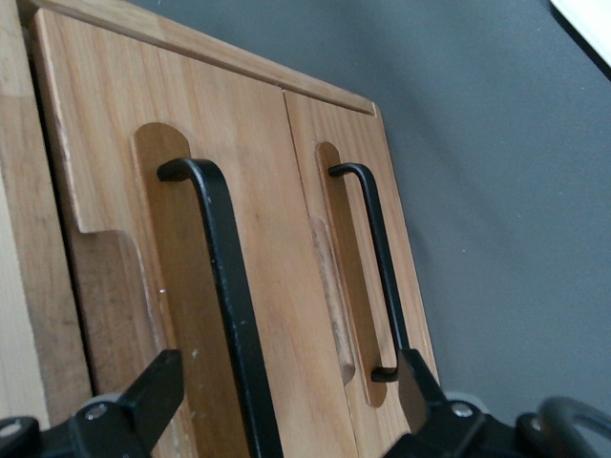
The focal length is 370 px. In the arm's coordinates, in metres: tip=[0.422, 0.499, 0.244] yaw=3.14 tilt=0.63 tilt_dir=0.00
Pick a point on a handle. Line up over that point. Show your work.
Handle: pixel (206, 176)
Spot straight below the gripper: (286, 355)
Offset right in the image ≈ -0.021 m
Offset up in the image ≈ 0.075 m
Image right, in the arm's axes = (cos(yaw), sin(yaw)) = (cos(3.14), sin(3.14)) = (-1.000, 0.002)
Image up, in the arm's axes = (-sin(yaw), cos(yaw)) = (-0.002, -1.000)
Move = offset right × image right + offset up × image up = -0.021 × (-1.000, 0.002) + 0.075 × (-0.002, -1.000) = (0.021, -0.075) m
Goal = tip + move = (0.422, 0.499) + (0.021, -0.075) = (0.443, 0.424) m
Length of the move = √(0.021² + (-0.075)²) = 0.078 m
Lined up to begin with (within 0.02 m)? 0.078 ≥ 0.02, so no
